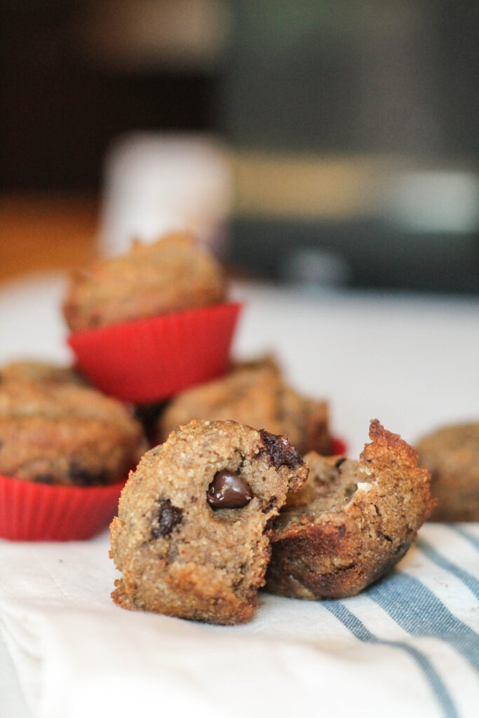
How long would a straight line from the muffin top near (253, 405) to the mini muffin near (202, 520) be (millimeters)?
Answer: 80
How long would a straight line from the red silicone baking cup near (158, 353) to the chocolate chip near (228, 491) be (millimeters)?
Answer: 99
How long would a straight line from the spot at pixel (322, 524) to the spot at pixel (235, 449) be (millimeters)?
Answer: 26
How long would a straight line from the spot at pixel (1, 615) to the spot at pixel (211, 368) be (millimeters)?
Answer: 126
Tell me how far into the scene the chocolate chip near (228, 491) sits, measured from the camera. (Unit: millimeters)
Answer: 257
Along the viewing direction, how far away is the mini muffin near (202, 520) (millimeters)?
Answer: 257
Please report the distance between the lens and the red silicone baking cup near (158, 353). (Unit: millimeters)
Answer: 349
